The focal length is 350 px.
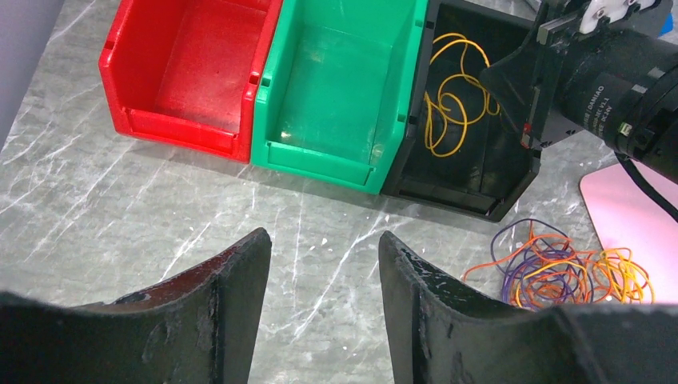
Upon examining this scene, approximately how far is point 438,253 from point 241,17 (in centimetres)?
31.8

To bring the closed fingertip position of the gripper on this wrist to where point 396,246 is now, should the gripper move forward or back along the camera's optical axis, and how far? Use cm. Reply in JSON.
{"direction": "back", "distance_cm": 3.4}

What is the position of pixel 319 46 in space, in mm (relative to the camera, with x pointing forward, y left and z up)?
(365, 20, 156)

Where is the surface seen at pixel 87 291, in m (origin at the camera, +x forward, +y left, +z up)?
(0.307, 0.225, -0.088)

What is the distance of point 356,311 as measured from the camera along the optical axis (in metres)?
0.332

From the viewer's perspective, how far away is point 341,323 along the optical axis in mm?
328

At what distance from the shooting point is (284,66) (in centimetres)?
29.9

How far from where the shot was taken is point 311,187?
34.4 cm

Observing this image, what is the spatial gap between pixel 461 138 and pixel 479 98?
0.052 m

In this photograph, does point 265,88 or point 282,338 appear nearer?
point 265,88

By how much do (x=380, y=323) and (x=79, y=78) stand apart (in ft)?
1.238

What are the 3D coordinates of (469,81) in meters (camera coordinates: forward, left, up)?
(0.378, -0.145, 0.124)

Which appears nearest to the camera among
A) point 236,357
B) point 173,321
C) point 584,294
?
point 173,321

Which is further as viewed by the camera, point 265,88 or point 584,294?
point 584,294

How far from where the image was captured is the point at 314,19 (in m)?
0.353

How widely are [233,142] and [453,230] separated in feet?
0.759

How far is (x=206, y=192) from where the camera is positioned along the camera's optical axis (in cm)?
33.2

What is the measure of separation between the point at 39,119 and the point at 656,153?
1.554ft

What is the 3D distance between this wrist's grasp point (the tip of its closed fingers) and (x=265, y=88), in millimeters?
165

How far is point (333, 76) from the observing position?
36.2 centimetres

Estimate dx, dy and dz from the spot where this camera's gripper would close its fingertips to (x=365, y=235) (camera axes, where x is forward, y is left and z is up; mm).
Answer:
(194, -34, -24)

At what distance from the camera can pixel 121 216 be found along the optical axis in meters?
0.319

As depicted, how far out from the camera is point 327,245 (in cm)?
33.8

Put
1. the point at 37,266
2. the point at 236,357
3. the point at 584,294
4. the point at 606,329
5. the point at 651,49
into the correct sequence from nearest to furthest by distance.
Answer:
the point at 606,329
the point at 236,357
the point at 651,49
the point at 37,266
the point at 584,294

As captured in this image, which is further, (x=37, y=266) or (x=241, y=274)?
(x=37, y=266)

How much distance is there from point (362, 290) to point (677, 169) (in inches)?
9.60

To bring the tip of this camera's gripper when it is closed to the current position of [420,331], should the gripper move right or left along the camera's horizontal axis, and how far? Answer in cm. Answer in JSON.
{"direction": "right", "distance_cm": 2.4}
